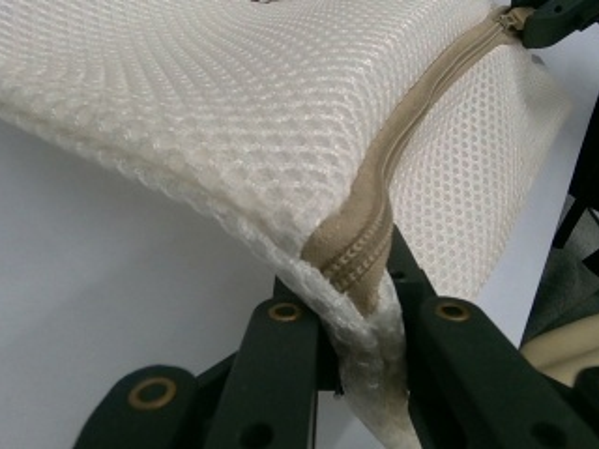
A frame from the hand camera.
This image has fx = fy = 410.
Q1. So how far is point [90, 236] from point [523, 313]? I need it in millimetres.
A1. Roughly 154mm

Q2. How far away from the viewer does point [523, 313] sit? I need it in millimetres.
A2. Roughly 157mm

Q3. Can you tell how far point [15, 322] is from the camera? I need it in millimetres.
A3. Roughly 88mm

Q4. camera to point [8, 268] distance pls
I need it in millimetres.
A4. Roughly 93mm

